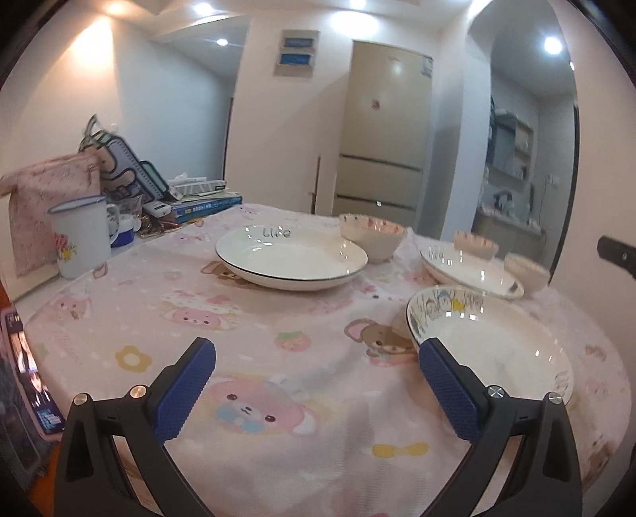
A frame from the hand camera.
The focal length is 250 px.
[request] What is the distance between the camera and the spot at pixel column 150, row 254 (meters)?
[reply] 0.306 meters.
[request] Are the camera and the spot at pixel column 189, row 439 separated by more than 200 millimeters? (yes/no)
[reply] No.
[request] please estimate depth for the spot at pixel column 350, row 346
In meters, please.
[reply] 0.200 meters.
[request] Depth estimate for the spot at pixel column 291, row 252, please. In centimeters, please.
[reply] 36.4 centimeters.
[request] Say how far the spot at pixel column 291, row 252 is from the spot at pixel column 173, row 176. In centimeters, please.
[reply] 320.1 centimeters.
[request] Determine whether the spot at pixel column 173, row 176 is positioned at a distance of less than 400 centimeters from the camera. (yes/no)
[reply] Yes.
